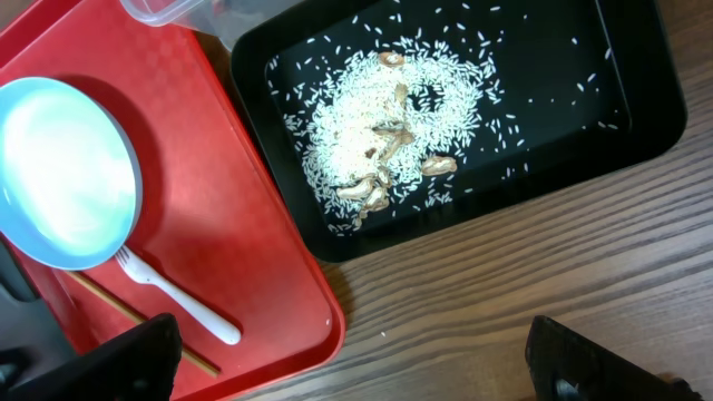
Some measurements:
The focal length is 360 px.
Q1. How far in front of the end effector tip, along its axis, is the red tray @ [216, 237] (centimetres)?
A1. 22.6

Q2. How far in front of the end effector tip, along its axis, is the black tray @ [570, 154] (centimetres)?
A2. 19.3

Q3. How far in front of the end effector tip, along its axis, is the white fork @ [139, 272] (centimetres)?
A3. 22.5

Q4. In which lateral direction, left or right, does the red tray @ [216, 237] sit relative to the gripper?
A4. left

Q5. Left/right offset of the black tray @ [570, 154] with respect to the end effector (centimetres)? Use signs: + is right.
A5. +16.5

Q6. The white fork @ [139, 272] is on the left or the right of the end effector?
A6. left

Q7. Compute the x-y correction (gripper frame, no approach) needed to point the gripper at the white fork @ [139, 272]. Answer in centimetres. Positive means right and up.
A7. (-21.6, -14.5)

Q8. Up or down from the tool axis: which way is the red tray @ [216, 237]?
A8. down

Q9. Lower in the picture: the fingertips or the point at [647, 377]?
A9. the point at [647, 377]

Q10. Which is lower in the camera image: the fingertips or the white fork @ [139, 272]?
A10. the fingertips

